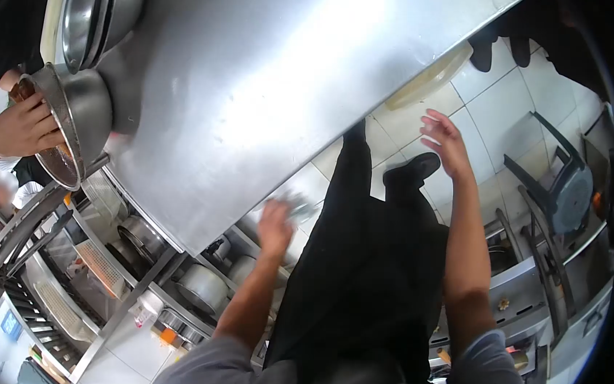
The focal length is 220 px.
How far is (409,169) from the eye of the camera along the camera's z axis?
3.121 ft

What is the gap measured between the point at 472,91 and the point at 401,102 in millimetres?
520

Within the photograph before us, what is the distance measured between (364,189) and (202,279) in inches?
35.40

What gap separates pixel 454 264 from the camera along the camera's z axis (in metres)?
0.332

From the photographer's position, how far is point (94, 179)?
823mm

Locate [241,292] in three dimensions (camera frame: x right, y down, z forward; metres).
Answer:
(-0.136, 0.214, 0.427)

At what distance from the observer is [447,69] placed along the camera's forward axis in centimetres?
45.3

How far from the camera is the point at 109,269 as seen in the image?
66.6 centimetres

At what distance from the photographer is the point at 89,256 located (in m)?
0.610

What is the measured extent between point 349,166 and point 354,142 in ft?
0.354

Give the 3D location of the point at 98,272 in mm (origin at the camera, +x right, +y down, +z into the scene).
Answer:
(-897, 348, 605)

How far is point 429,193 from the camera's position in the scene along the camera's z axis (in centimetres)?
128.8

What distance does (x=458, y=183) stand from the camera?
14.41 inches

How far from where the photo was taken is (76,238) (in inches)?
24.37

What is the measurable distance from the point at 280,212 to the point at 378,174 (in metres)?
0.689

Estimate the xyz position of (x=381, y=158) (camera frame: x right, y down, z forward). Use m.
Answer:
(0.353, -0.160, 1.012)
